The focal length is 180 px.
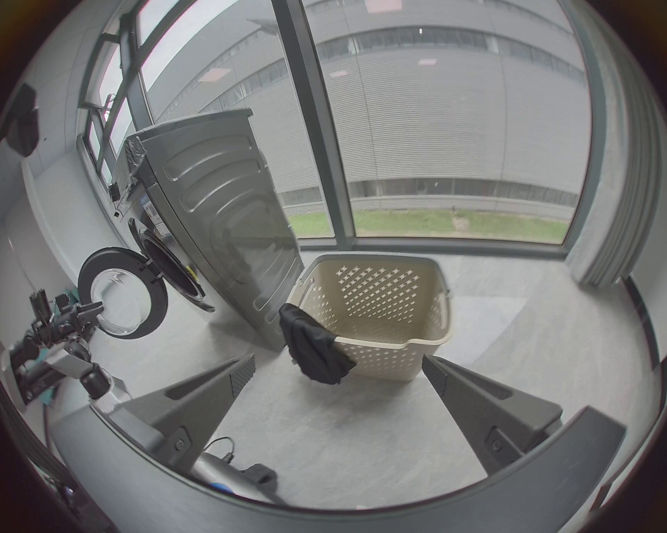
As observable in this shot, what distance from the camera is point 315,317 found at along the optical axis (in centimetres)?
56.7

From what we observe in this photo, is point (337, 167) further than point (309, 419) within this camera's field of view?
Yes

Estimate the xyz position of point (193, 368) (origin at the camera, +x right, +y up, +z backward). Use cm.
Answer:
(-71.5, -52.3, -69.0)

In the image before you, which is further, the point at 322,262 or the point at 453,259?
the point at 453,259

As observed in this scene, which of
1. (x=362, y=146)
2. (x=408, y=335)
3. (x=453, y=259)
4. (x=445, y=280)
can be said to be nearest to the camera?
(x=445, y=280)

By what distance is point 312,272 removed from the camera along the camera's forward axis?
54.2 cm

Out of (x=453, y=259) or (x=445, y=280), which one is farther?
(x=453, y=259)

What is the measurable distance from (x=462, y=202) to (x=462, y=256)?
304 millimetres

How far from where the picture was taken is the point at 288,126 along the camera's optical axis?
73.5 centimetres

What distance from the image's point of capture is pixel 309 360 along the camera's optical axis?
41.2cm

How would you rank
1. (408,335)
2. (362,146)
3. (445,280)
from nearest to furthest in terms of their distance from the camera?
(445,280) < (408,335) < (362,146)

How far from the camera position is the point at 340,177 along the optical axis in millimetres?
851

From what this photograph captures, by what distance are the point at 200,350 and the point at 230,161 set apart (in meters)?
0.927

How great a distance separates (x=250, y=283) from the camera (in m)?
0.533

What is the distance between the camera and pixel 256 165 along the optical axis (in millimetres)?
513

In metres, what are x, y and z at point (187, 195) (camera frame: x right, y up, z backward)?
(-0.335, 0.160, -0.324)

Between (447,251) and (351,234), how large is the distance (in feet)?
1.891

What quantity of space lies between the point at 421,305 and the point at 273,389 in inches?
24.48

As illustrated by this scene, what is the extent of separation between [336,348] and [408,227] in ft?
2.761

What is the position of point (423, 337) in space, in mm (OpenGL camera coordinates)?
(298, -237, -538)

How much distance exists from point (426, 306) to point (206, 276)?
627 millimetres

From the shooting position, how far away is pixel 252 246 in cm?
53.1

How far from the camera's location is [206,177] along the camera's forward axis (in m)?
0.362
